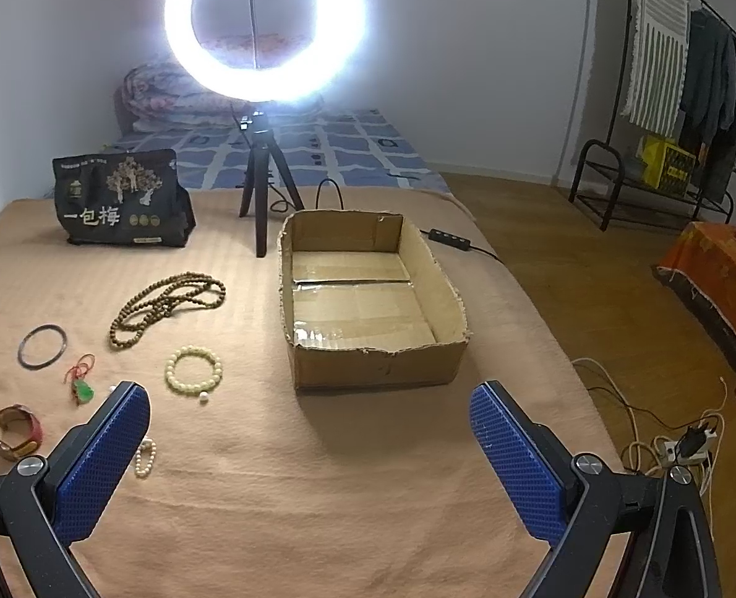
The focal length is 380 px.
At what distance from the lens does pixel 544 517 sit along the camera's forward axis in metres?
0.069

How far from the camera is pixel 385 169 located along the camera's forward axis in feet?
2.944

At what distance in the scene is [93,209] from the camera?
0.466 meters

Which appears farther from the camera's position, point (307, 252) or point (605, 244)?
point (605, 244)

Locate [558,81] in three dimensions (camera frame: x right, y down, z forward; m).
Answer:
(1.082, -1.127, 1.632)

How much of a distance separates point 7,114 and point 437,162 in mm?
1832

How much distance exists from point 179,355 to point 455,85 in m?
1.793

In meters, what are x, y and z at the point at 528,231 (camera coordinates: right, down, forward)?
(0.684, -0.270, 1.489)

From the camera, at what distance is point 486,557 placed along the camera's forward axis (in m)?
0.240

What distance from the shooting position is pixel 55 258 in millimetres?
450

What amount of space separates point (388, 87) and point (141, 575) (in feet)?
6.112

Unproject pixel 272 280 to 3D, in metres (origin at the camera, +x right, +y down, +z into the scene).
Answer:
(-0.123, -0.023, 0.480)

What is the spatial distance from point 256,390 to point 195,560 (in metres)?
0.170

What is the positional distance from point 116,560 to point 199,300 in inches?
12.09

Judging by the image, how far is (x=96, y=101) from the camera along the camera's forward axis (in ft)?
2.783

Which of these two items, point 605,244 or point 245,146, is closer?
point 245,146

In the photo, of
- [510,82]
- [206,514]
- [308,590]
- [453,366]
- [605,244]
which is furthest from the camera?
[510,82]

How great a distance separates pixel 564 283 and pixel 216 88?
3.969 feet

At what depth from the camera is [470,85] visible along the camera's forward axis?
162.8 centimetres

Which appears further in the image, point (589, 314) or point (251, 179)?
point (589, 314)

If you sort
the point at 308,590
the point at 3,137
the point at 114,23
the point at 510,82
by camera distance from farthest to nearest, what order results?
the point at 510,82, the point at 114,23, the point at 3,137, the point at 308,590

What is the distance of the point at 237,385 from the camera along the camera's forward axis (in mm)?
341

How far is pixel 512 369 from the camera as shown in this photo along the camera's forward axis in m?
0.405
